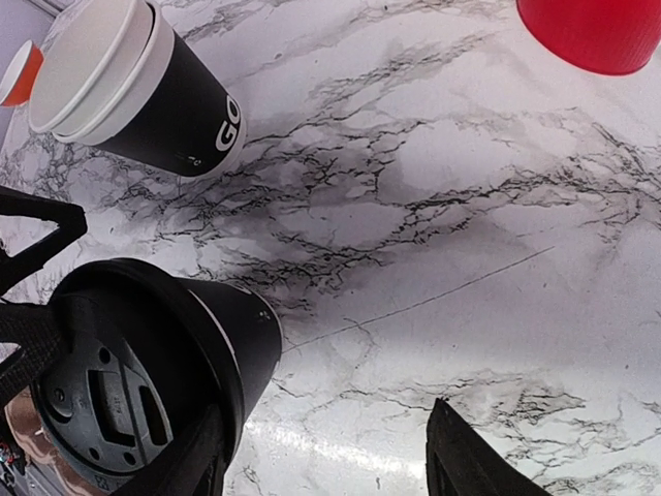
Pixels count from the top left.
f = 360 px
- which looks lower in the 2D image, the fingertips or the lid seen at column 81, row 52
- The fingertips
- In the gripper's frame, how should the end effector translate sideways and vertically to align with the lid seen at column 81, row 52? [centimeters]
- Left: 11.7 centimeters, up: 11.6 centimeters
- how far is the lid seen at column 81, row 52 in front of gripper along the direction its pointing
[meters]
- 0.094 meters
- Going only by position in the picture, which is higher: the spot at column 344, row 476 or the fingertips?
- The fingertips
